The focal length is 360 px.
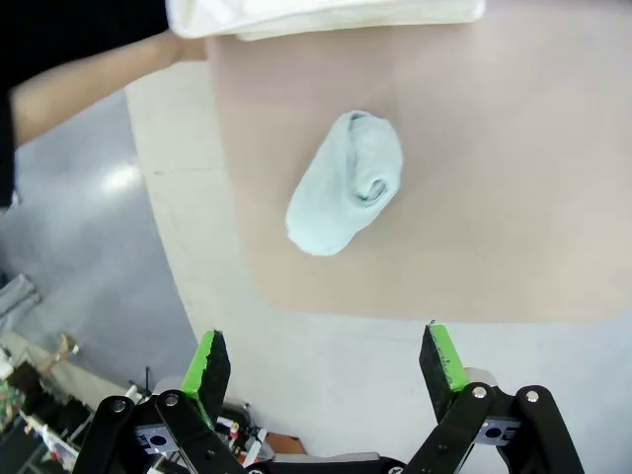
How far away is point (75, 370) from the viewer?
3319 mm

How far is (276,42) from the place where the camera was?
0.369 meters

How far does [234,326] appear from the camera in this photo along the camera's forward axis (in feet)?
6.236

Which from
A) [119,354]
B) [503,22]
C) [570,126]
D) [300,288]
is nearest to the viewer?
[503,22]

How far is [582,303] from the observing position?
394 millimetres

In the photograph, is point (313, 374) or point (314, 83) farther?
point (313, 374)

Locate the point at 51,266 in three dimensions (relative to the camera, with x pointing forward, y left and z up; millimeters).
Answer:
(2456, 2224, -220)

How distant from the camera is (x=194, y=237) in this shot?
1708mm

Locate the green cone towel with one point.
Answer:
(346, 182)

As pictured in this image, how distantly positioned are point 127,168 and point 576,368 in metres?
2.520

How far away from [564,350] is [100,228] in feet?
8.755

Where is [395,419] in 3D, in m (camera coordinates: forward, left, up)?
(1.913, -0.485, -1.067)

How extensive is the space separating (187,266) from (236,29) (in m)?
1.689

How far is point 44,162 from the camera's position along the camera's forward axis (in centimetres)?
192.0

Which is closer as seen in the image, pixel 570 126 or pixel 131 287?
pixel 570 126

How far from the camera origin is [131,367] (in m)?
2.670

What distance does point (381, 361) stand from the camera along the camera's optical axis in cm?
170.2

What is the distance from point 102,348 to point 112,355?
4.88 inches
